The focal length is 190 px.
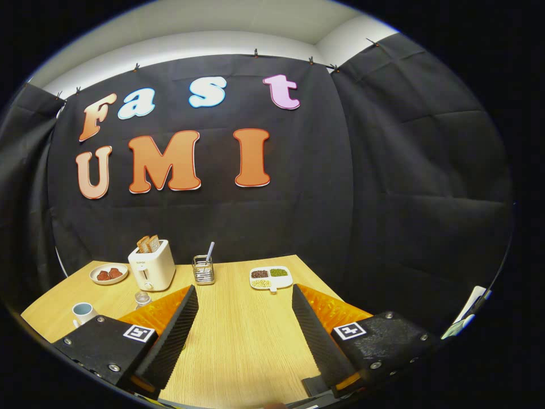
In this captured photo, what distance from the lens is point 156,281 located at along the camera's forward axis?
1.607 feet

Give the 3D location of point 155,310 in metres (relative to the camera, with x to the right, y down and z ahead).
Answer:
(-0.073, 0.079, 0.083)

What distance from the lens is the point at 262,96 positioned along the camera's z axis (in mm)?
781

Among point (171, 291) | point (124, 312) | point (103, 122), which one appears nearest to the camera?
point (124, 312)

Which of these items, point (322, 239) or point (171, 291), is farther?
point (322, 239)

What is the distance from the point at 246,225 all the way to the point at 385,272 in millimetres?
712

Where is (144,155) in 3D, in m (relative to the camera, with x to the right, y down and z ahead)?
(-0.575, -0.271, 0.681)

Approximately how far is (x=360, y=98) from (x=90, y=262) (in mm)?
1769

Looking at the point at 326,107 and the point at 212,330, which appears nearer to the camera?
the point at 212,330

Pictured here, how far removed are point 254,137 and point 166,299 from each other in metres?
0.81

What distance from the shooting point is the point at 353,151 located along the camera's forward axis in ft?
2.78

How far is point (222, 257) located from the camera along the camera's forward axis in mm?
814

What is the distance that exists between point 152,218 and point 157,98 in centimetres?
70.9

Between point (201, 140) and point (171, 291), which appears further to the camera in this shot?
point (201, 140)

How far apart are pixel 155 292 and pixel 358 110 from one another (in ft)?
4.17

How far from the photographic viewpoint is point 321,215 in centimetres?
89.0

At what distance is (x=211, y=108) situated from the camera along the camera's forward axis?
0.73 metres

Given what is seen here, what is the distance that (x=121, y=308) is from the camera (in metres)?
0.34

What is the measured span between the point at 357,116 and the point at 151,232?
119.9 cm

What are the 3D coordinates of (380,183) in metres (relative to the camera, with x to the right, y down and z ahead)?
(0.491, -0.110, 0.741)

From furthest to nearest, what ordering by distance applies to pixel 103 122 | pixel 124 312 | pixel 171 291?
1. pixel 103 122
2. pixel 171 291
3. pixel 124 312

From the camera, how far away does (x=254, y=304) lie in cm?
48.2

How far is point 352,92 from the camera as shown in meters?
0.75
